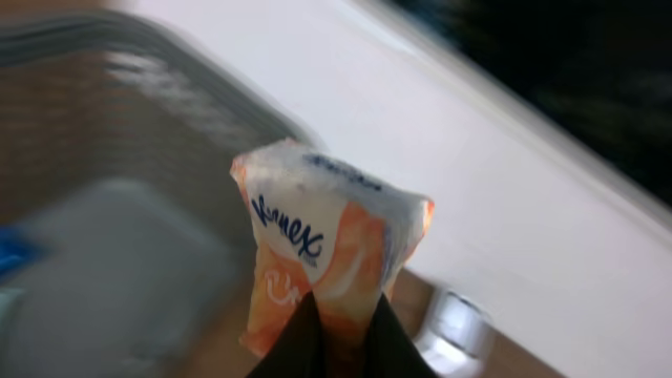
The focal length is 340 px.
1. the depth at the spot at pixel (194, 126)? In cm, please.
48.5
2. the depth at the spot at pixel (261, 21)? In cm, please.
51.8
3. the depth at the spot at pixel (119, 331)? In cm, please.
41.9
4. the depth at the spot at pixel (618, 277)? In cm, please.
54.6
